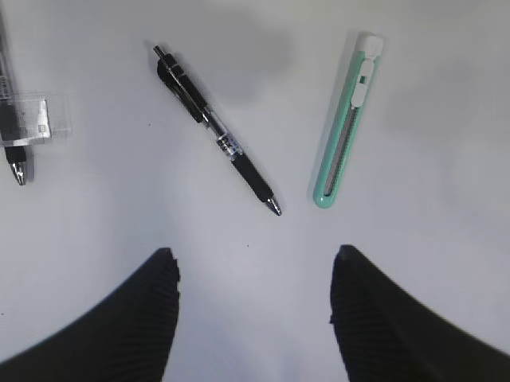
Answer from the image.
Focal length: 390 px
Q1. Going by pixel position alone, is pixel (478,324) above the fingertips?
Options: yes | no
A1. no

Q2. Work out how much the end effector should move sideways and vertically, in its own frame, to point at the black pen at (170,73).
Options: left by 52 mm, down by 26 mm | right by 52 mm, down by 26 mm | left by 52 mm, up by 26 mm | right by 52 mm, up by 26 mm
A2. left by 52 mm, up by 26 mm

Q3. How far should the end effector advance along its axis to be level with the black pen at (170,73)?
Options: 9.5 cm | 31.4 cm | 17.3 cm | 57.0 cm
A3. 17.3 cm

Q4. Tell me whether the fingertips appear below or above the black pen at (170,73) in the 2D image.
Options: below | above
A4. below

